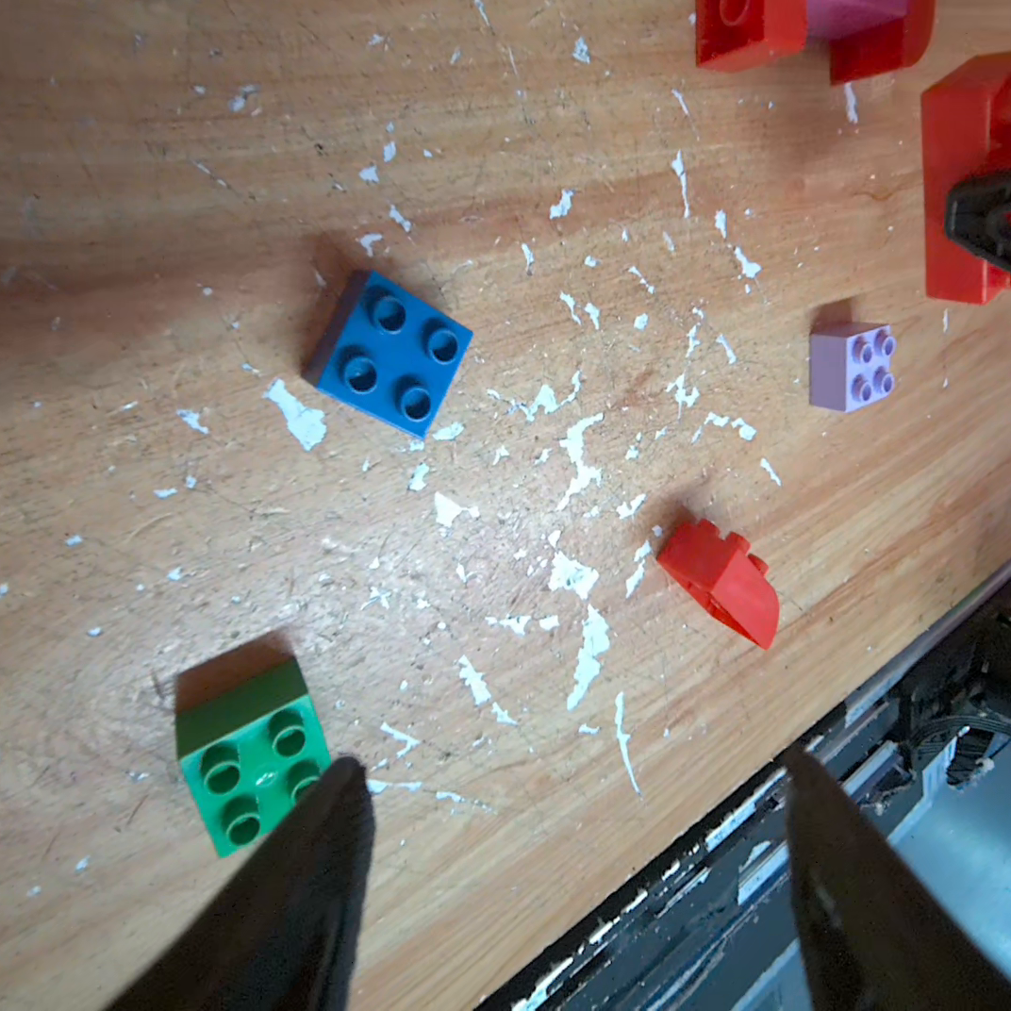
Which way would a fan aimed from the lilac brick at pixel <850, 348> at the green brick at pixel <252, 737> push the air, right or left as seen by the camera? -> left
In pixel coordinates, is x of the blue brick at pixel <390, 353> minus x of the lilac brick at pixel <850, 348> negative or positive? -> negative
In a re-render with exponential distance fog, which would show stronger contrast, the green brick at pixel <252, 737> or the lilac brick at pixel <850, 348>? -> the green brick
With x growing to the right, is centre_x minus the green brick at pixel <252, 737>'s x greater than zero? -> yes
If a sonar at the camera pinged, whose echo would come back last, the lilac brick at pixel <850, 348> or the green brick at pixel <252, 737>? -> the lilac brick
